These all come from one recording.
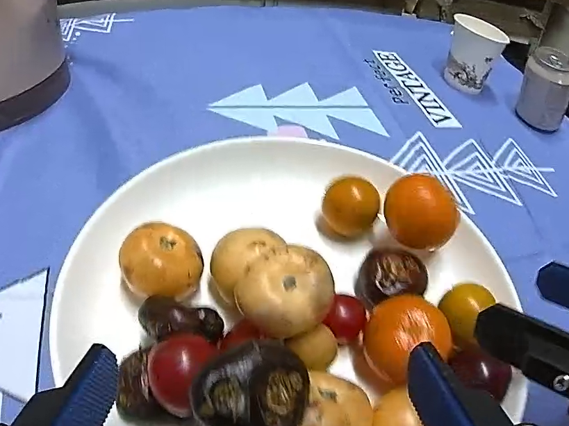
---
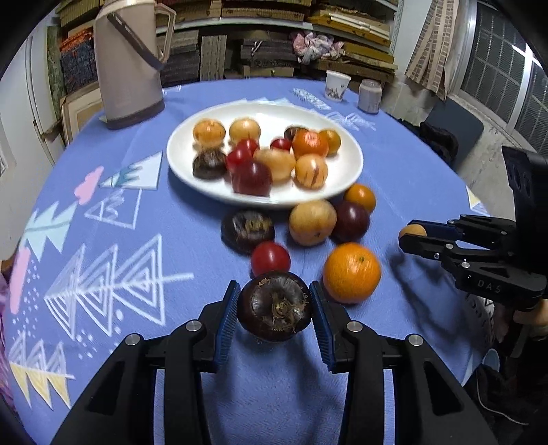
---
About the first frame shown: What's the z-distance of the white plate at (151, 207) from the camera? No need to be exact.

0.26 m

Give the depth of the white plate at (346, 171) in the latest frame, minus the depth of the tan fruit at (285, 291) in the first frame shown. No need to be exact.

0.06 m

